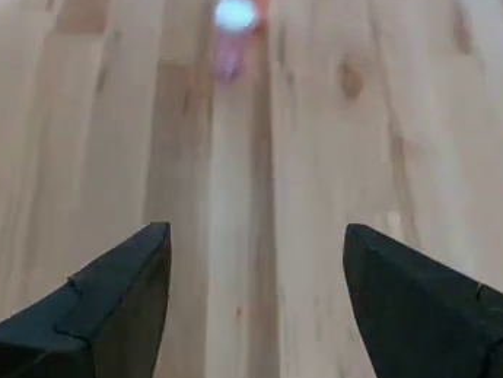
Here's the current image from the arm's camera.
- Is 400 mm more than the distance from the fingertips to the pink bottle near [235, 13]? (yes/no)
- Yes
